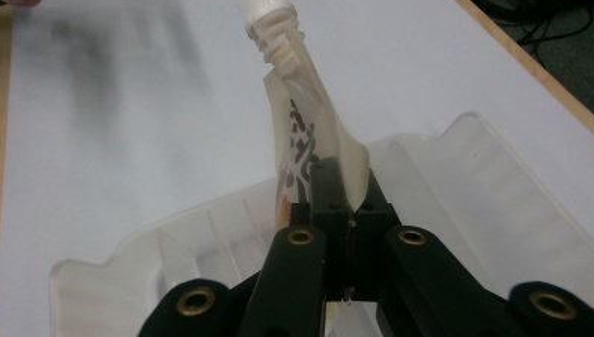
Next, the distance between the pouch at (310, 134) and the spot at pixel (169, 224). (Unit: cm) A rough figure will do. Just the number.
12

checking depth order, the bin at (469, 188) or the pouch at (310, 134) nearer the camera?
pouch

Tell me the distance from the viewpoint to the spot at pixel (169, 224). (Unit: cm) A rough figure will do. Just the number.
20

